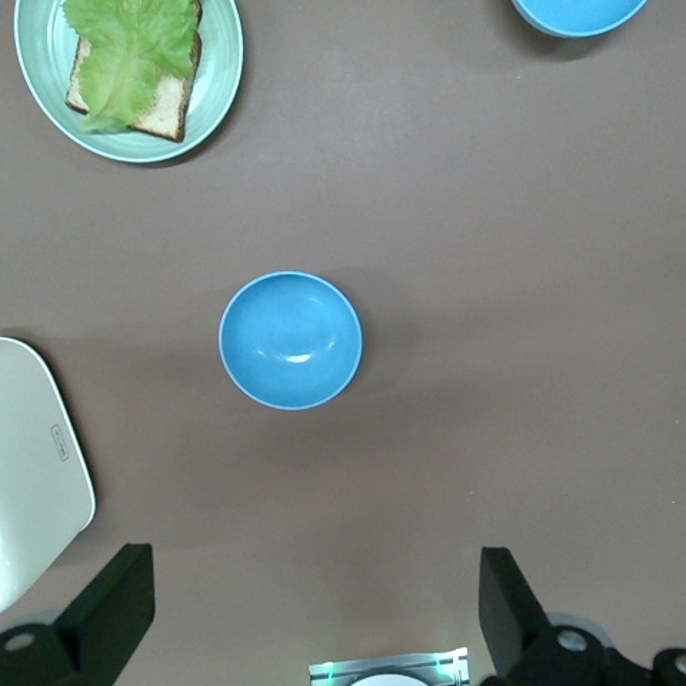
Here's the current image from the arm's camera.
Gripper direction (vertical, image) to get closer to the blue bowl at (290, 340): up.
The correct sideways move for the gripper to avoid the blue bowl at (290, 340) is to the right.
